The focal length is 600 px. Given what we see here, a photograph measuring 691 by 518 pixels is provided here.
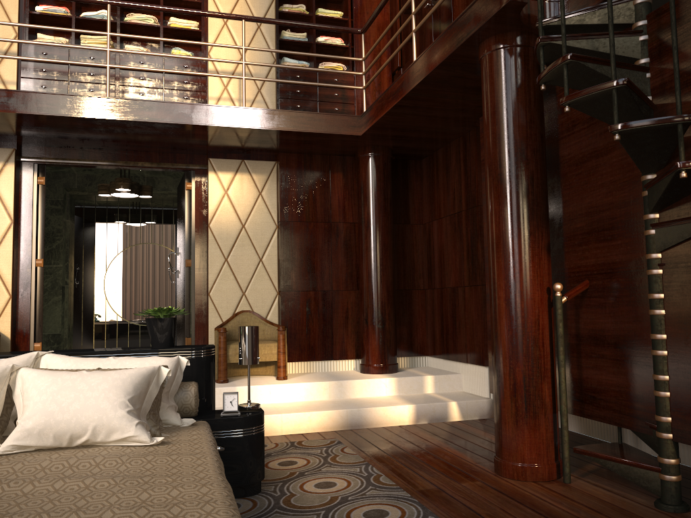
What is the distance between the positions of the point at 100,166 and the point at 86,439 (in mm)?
3547

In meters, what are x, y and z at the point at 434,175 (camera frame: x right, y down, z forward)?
(0.79, -0.75, 5.35)

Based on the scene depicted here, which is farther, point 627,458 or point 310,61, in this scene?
point 310,61

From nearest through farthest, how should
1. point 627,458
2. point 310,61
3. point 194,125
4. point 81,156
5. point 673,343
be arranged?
point 673,343
point 627,458
point 194,125
point 81,156
point 310,61

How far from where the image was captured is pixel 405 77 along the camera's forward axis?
3899 millimetres

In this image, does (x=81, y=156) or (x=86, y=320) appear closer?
(x=81, y=156)

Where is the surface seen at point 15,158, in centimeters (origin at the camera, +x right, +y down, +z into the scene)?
(-263, -80, 477)

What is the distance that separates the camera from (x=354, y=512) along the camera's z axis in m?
2.44

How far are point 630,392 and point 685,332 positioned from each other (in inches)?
16.5

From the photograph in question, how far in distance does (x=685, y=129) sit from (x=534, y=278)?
975 millimetres

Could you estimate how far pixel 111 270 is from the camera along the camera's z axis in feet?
21.9

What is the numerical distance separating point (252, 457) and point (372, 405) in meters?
1.69

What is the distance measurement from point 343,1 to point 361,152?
6.00ft

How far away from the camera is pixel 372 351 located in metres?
4.98

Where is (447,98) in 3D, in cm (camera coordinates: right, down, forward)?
(67, -106, 397)

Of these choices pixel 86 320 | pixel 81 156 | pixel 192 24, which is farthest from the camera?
pixel 86 320

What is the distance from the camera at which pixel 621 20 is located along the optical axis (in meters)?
2.62

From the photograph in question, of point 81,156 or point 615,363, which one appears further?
point 81,156

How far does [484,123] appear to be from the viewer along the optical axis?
312 centimetres

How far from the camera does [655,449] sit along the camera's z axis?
2.50m

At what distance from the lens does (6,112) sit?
4068mm

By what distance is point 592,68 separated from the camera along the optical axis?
7.98 ft

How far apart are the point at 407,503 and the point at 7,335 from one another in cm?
358
